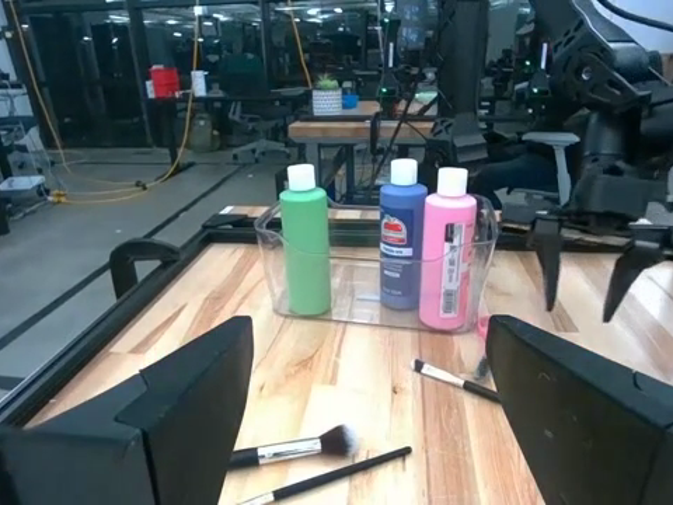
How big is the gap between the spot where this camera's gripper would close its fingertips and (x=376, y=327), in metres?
0.389

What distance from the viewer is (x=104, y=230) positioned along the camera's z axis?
3163mm

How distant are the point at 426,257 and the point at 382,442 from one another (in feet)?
0.621

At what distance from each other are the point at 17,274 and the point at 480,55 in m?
2.841

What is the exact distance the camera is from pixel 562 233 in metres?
0.455

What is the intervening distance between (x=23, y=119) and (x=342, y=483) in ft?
15.099

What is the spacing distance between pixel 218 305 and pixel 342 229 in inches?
9.87

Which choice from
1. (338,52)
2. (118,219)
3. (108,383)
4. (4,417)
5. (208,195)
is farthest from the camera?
(338,52)

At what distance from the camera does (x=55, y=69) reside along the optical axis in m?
4.525

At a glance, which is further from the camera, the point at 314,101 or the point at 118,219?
the point at 118,219

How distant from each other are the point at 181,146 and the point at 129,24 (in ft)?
4.006

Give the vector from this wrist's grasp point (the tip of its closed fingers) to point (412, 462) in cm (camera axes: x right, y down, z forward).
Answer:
(4.5, 13.2, 21.7)

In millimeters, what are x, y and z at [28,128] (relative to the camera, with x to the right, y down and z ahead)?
(-2664, -1074, 3905)

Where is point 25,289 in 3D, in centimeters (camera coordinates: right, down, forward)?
(-164.1, 19.7, 237.8)

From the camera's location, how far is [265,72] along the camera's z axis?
3.919 metres

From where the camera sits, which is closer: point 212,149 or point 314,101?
point 314,101

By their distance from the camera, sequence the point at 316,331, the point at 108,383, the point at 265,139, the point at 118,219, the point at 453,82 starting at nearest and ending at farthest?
the point at 108,383
the point at 316,331
the point at 453,82
the point at 118,219
the point at 265,139

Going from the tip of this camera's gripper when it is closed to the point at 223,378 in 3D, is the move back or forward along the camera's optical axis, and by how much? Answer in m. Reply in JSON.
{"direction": "back", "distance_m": 0.027}

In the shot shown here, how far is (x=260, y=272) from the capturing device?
626 millimetres

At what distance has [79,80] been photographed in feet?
15.002

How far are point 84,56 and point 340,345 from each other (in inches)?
203.94

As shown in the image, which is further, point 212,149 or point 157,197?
point 212,149

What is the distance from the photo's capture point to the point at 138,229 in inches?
123.09

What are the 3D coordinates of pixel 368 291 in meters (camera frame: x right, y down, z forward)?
(0.034, 0.042, 0.489)

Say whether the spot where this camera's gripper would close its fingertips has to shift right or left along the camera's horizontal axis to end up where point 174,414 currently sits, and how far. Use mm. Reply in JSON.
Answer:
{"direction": "left", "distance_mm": 33}

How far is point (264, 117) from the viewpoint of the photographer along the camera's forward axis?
15.188 feet

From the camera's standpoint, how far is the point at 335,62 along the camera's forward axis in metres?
4.217
